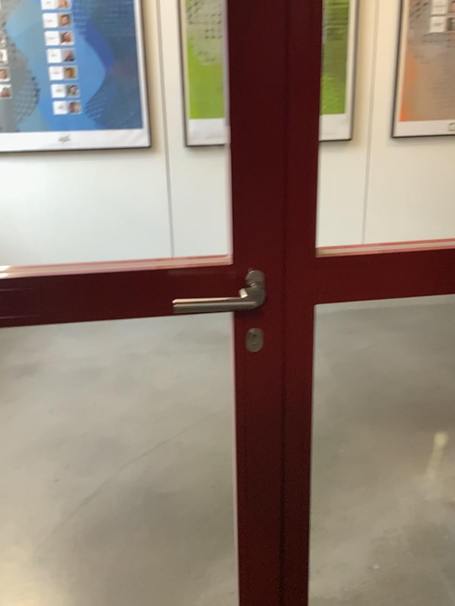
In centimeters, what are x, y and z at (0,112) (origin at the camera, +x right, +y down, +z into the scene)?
(-116, -97, 366)

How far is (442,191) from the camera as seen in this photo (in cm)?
407

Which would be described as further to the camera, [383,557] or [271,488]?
[383,557]

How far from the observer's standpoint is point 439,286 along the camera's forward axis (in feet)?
4.25

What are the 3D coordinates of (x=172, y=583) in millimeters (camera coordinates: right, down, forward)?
(-158, 803, 2012)

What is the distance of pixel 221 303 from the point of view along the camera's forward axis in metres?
1.25

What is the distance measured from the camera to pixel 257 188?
3.89 feet

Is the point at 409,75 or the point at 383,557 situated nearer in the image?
the point at 383,557

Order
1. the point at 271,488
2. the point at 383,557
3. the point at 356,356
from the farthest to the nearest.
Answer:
the point at 356,356 → the point at 383,557 → the point at 271,488

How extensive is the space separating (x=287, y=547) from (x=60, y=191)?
280 centimetres

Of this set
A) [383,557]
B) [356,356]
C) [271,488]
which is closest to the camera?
[271,488]

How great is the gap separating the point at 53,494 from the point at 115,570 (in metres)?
0.46

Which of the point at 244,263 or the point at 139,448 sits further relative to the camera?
the point at 139,448

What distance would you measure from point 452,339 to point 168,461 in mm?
1666

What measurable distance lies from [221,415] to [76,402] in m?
0.63

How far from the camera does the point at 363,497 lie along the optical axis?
2.34 metres

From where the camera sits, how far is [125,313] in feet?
4.05

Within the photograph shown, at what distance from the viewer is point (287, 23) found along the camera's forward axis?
109 cm

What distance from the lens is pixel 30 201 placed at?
382cm

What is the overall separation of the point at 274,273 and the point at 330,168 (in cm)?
289

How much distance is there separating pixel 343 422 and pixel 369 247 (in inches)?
64.0

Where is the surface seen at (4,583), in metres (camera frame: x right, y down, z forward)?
(-0.65, 0.81, 2.05)

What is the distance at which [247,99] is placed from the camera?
1135 millimetres
